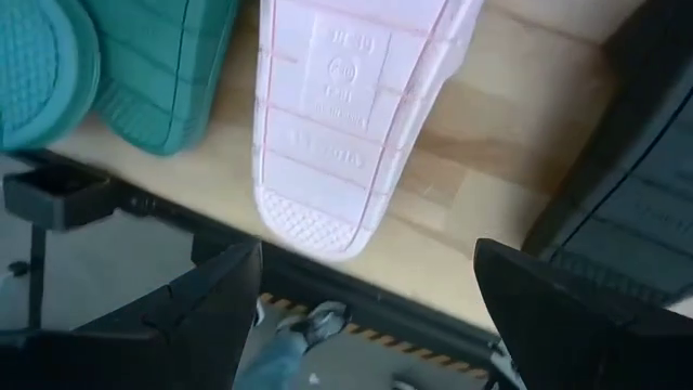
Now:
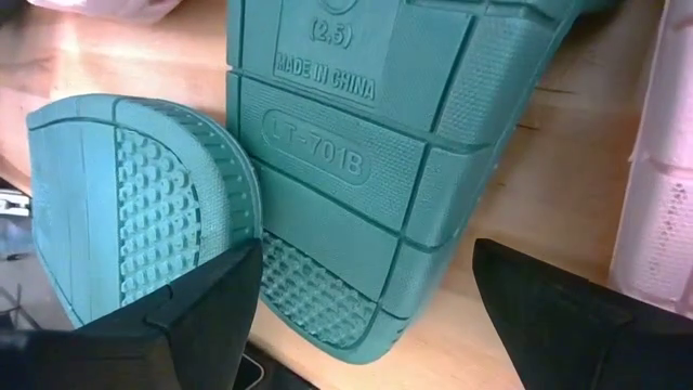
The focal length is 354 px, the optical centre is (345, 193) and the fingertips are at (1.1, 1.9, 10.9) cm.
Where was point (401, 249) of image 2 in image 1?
[178, 83]
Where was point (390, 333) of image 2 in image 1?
[179, 130]
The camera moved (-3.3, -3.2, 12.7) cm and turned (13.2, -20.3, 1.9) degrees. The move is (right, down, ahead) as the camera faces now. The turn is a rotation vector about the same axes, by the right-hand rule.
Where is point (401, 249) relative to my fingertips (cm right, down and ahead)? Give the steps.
Same point in image 1: (178, 83)
Lens distortion: small
Without the rotation = (178, 83) rotated by (-13.2, 20.3, -1.9) degrees = (316, 177)
Shift in x = 316 − 401 = -85 px
Pixels from centre = 316 − 345 = -29 px
Depth = (focal length × move right − pixels from centre × move ahead) ÷ shift = (354 × (-3.3) − (-29) × 12.7) ÷ (-85) = (-1168.2 − (-368.3)) ÷ (-85) = -799.9 ÷ (-85) = 9.4 cm
Right of the camera = (x − centre x) × depth ÷ focal length = (401 − 345) × 9.4 ÷ 354 = 1.5 cm
Down from the camera = (y − centre y) × depth ÷ focal length = (249 − 193) × 9.4 ÷ 354 = 1.5 cm
From the fingertips = (right, down, depth) − fingertips = (1.5, 1.5, 9.4) − (1.1, 1.9, 10.9) = (0.4, -0.4, -1.5) cm
Would the fingertips close on that exact spot? yes
